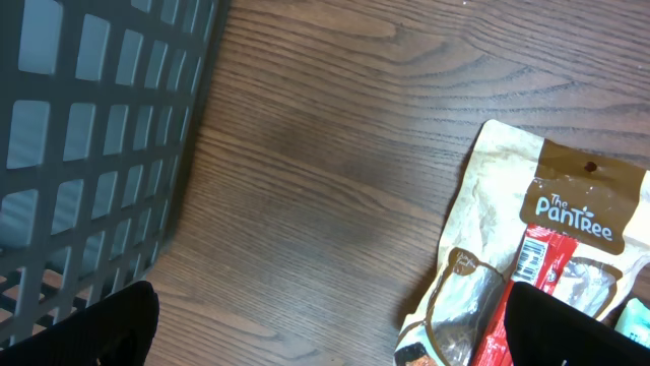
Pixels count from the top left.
Question: From the gripper's fingertips, which is farther away: the grey basket at (105, 59) or the green packet at (633, 325)?
Answer: The green packet.

Question: Horizontal direction for moving the grey basket at (105, 59) to the barcode at (533, 248)? (left/right)
Answer: Right.

Question: Moving the grey basket at (105, 59) toward the barcode at (533, 248): up or down, as seen in the picture?
Answer: Down.

Question: Can you tell whether the grey basket at (105, 59) is farther from the camera or closer to it than the barcode at (533, 248)?
Answer: Closer.

